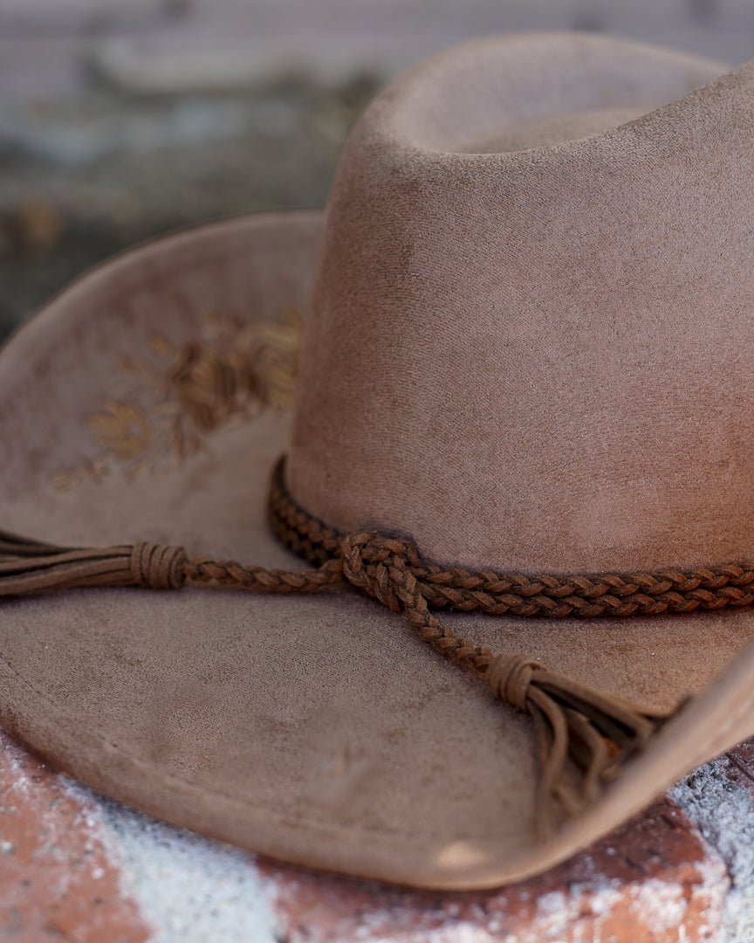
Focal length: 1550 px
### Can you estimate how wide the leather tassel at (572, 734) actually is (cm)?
2.3cm

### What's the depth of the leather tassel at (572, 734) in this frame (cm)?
35.7cm

